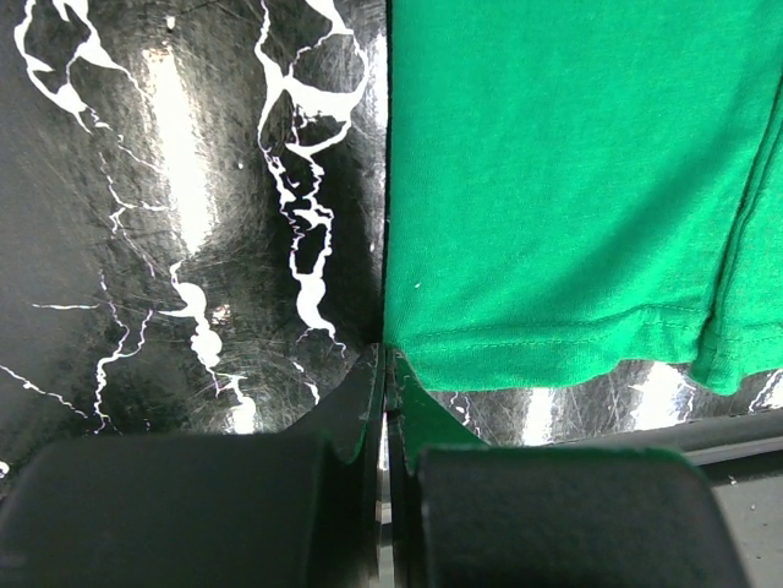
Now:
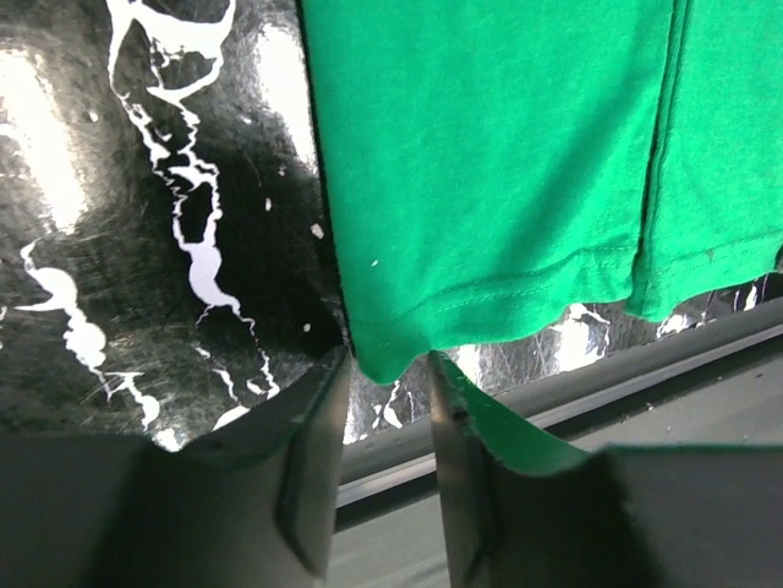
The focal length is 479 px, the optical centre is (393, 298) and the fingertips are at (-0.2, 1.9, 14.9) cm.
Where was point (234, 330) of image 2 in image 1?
[327, 351]
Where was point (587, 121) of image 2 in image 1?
[669, 177]
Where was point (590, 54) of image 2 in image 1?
[681, 109]
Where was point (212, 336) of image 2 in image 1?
[308, 354]
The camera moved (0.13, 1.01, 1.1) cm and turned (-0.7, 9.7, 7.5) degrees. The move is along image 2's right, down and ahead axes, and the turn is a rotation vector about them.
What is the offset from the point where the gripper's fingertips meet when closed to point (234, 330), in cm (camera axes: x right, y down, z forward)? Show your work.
Match in image 1: (327, 351)
Lens distortion: small
With the camera's turn undone = (327, 351) rotated by (0.7, -9.7, -7.5) degrees = (249, 361)
Shift in y = 361 - 330 = 31 px
Pixels from centre = 361 - 298 = 63 px
Depth = (focal length * move down - pixels from centre * move ahead) / shift = (479 * 1.01 - 63 * 1.1) / 31 = (483.79 - 69.3) / 31 = 414.49 / 31 = 13.4 cm
Right of the camera = (x - centre x) * depth / focal length = (234 - 393) * 13.4 / 479 = -4.4 cm
Down from the camera = (y - centre y) * depth / focal length = (330 - 298) * 13.4 / 479 = 0.9 cm
Offset = (right, down, depth) - fingertips = (-4.4, 0.9, 13.4) - (-0.2, 1.9, 14.9) = (-4.2, -1.0, -1.5) cm
Would closing now pinch that exact spot? maybe
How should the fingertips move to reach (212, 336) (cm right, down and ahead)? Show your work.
Match in image 1: (308, 354)
Lens distortion: small
With the camera's turn undone = (308, 354) rotated by (0.7, -9.7, -7.5) degrees = (230, 367)
Shift in y = 367 - 336 = 31 px
Pixels from centre = 367 - 298 = 69 px
Depth = (focal length * move down - pixels from centre * move ahead) / shift = (479 * 1.01 - 69 * 1.1) / 31 = (483.79 - 75.9) / 31 = 407.89 / 31 = 13.2 cm
Right of the camera = (x - centre x) * depth / focal length = (212 - 393) * 13.2 / 479 = -5.0 cm
Down from the camera = (y - centre y) * depth / focal length = (336 - 298) * 13.2 / 479 = 1.0 cm
Offset = (right, down, depth) - fingertips = (-5.0, 1.0, 13.2) - (-0.2, 1.9, 14.9) = (-4.8, -0.9, -1.7) cm
Would closing now pinch that exact spot? no
